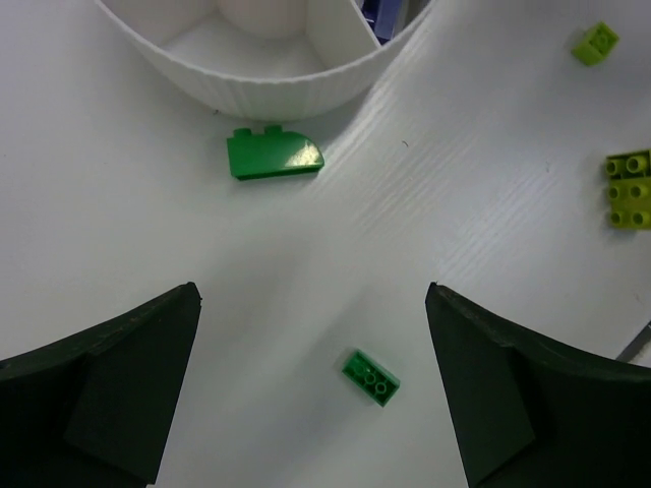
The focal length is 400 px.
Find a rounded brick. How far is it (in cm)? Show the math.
Pixel: (273, 155)
Edge pixels: (228, 156), (317, 146)
Size in pixels = √((317 - 228)² + (156 - 146)²) = 90 px
Actual size ≈ 4.5 cm
Depth = focal length × actual size / size in pixels = 400 × 4.5 / 90 = 20.0 cm
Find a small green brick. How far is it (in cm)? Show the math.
Pixel: (369, 377)
Edge pixels: (348, 358), (392, 395)
Size in pixels = √((392 - 348)² + (395 - 358)²) = 57 px
Actual size ≈ 3.4 cm
Depth = focal length × actual size / size in pixels = 400 × 3.4 / 57 = 23.9 cm
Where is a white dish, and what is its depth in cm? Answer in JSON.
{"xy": [275, 97], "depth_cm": 16.0}
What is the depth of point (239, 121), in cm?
22.5
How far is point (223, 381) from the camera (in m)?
0.23
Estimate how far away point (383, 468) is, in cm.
25.0
